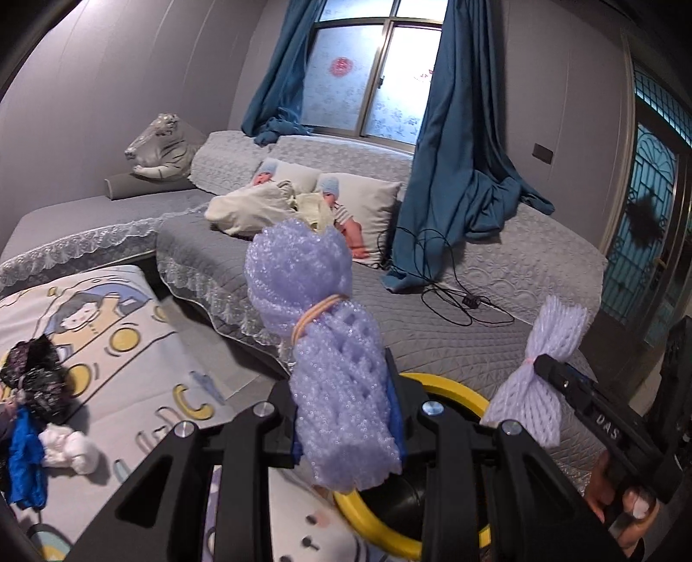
Determine whether the spot at pixel (271, 201) is located at a distance greater than 0.7 metres from the camera. Answer: yes
Looking at this photo, what's the depth of the spot at pixel (329, 136)? Answer: ~1.61 metres
What's the distance from my viewpoint to the spot at pixel (137, 248)? Answer: ~0.93 metres
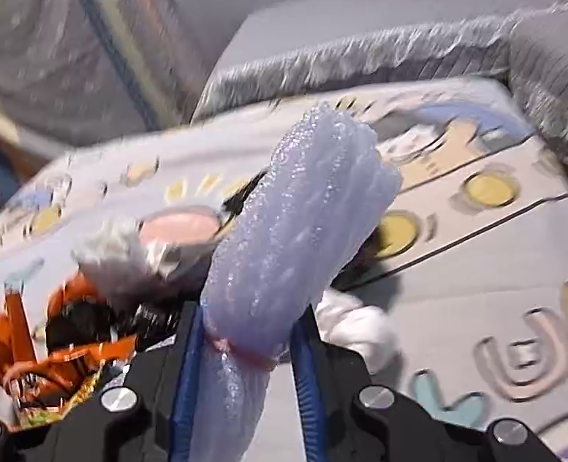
Determine whether the spot at pixel (106, 311) is located at a distance greater than 0.59 metres from the camera. Answer: no
Looking at this photo, what's the depth of the spot at pixel (216, 32)? Answer: ~2.07 metres
What's the distance from my viewpoint to the spot at pixel (437, 235)? Answer: ~0.30 metres
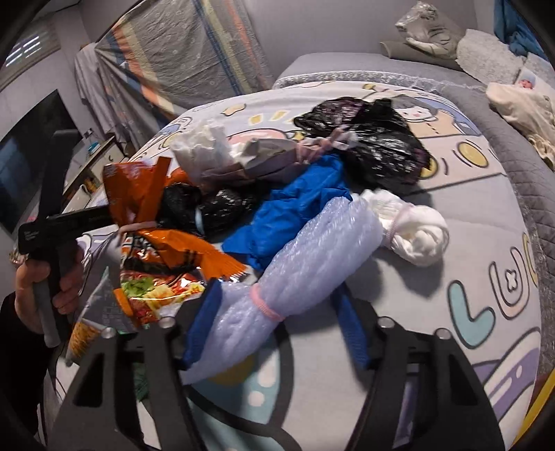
Determine whether the spot at pixel (227, 49) is located at a distance greater than 0.8 metres from the camera. Answer: yes
Looking at this photo, what's the depth of the spot at pixel (285, 202)? Answer: ~0.14 metres
What's the distance from my viewpoint to the spot at pixel (141, 289)? Answer: ~0.11 metres
